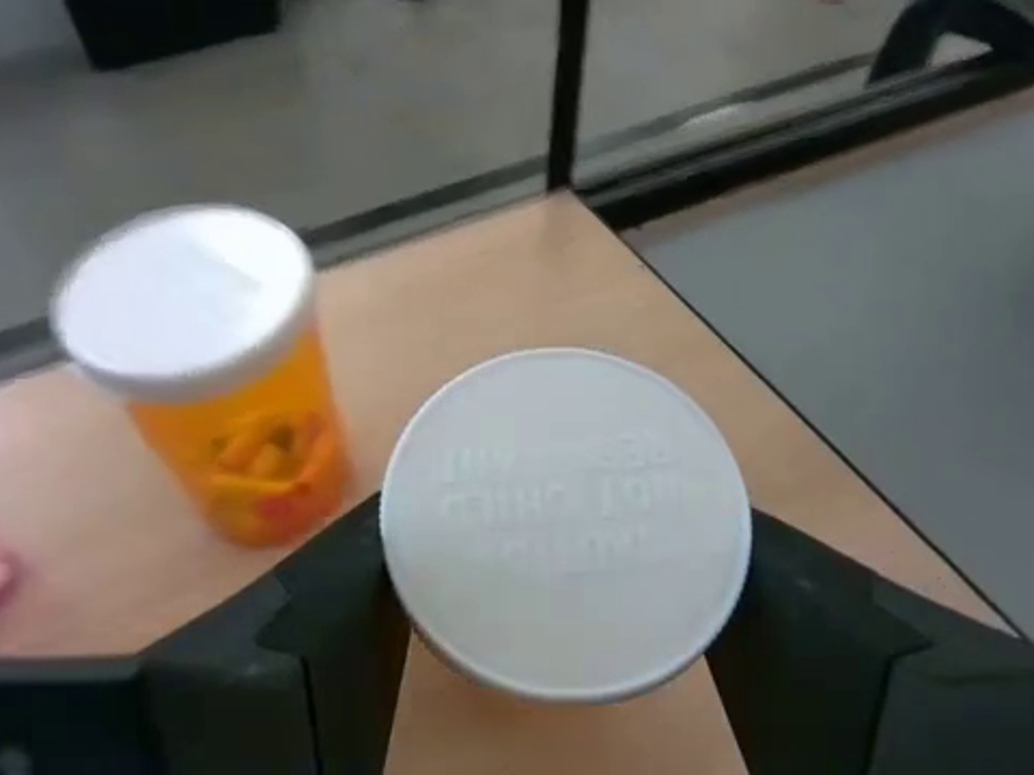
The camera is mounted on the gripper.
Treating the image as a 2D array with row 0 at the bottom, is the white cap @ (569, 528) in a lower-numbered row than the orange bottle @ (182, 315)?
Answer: Yes
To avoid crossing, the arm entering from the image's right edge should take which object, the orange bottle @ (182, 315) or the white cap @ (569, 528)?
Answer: The white cap
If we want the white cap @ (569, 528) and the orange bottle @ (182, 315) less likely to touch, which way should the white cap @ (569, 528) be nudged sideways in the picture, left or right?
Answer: Right
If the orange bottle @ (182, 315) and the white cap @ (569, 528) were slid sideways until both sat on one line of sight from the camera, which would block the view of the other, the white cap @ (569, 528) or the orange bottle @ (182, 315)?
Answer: The white cap
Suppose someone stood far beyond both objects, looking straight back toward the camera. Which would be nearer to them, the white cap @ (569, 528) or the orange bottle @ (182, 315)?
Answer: The orange bottle
